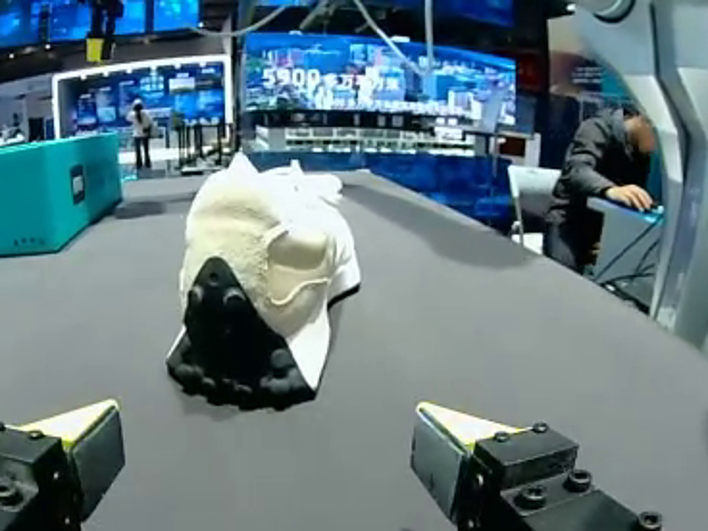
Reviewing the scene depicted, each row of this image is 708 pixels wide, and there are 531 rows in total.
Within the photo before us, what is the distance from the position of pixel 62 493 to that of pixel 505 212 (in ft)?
9.735

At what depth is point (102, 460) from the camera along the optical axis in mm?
76

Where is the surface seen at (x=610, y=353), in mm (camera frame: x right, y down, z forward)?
(202, 66, 265)

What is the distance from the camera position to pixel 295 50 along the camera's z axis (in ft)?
7.321

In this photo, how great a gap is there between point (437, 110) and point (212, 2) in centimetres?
393.1

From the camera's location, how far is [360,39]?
230.1cm

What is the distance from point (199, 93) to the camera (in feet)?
16.606

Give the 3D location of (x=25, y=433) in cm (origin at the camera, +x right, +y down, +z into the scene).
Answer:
(-6.2, 3.4, 5.5)

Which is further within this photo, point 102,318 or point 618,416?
point 102,318

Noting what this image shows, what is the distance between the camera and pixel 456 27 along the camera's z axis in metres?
2.607

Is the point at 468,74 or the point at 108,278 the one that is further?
the point at 468,74

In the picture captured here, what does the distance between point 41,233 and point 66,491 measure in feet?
1.572

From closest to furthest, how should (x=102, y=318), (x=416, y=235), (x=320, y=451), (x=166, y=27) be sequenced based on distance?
(x=320, y=451) < (x=102, y=318) < (x=416, y=235) < (x=166, y=27)

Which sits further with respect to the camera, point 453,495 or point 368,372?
point 368,372

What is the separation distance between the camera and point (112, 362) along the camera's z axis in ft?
0.743

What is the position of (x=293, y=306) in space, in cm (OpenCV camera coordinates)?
(-3.1, 2.1, 20.8)

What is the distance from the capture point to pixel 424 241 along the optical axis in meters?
0.510

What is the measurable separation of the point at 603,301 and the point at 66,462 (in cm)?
42.6

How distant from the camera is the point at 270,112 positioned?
94.11 inches

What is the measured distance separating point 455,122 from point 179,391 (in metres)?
2.862

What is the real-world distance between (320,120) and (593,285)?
2360mm

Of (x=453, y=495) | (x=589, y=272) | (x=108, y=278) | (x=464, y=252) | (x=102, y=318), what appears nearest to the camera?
(x=453, y=495)

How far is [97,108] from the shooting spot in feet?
15.171
